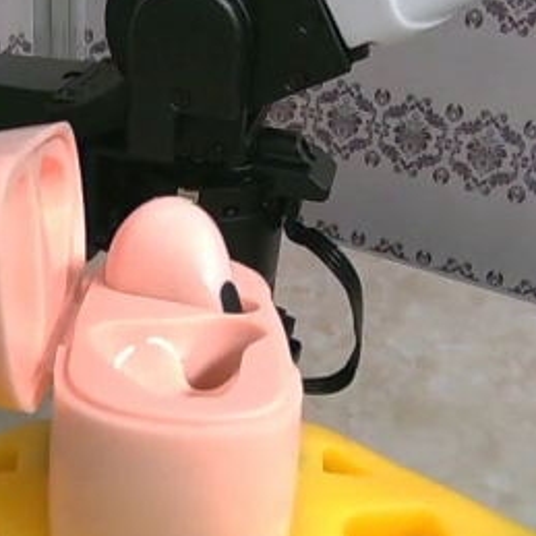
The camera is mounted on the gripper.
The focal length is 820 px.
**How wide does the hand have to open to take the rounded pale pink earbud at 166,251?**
1.2 cm.

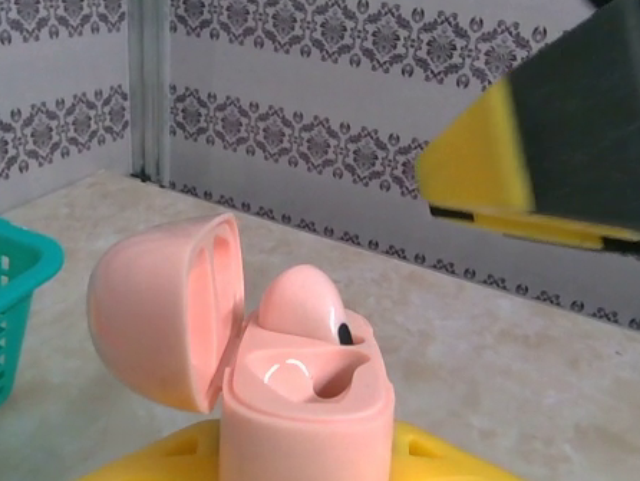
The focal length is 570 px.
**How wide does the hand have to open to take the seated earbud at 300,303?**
1.2 cm.

